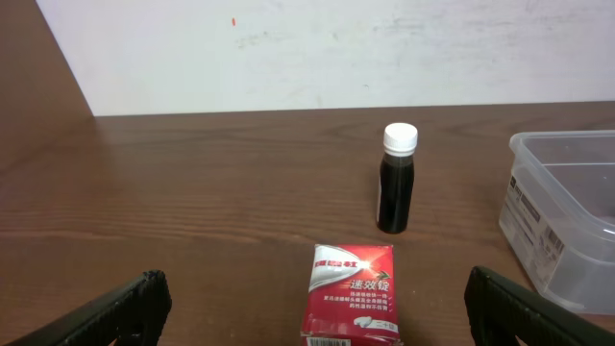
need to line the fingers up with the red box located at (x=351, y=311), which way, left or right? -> Right.
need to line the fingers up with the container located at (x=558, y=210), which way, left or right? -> Right.
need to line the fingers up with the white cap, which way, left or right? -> Right.
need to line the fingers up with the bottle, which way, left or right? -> Right.
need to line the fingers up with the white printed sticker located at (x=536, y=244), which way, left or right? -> Right.
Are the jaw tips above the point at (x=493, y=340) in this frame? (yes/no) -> Yes.
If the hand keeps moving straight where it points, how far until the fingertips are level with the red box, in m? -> 0.068 meters.
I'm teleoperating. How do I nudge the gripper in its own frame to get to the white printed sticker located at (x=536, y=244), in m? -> Right: 0.194 meters, down: 0.098 meters, forward: 0.140 meters.
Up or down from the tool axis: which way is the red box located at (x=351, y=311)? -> Down.
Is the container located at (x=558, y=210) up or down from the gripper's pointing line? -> Down.
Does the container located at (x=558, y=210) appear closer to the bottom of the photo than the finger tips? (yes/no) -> No.
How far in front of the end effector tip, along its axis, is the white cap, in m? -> 0.192 meters.
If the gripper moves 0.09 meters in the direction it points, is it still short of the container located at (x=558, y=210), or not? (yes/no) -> Yes.
